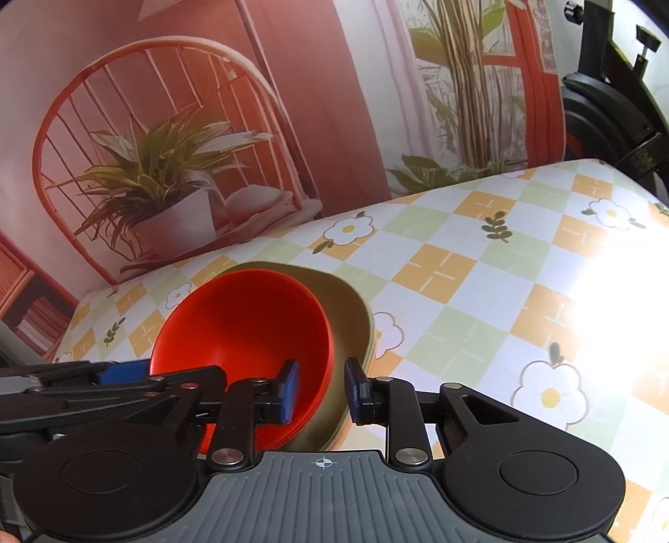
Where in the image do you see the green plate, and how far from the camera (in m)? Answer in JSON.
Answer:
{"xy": [349, 313], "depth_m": 0.211}

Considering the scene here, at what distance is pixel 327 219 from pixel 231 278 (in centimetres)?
22.6

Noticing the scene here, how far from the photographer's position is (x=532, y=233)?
25.2 cm

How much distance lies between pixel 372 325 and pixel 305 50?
36.0cm

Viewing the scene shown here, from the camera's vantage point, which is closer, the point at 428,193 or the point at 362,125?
the point at 428,193

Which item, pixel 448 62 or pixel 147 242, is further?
pixel 147 242

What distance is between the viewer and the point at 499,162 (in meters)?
0.47

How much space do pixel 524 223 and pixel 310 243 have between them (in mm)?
238

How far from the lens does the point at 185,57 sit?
283mm

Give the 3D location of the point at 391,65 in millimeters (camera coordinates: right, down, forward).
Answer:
(102, -321, 350)

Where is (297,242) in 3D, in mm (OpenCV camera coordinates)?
(-26, -58, 365)

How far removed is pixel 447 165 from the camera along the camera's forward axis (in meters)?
0.47

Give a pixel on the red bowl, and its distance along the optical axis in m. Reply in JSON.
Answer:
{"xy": [246, 322], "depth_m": 0.197}

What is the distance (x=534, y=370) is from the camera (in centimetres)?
17.4

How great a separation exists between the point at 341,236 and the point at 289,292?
18.1 cm

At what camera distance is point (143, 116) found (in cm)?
32.1

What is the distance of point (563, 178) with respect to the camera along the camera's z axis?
0.29 metres

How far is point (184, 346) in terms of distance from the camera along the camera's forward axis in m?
0.18

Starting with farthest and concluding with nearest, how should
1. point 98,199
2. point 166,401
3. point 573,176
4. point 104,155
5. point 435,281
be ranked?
point 98,199, point 104,155, point 573,176, point 435,281, point 166,401
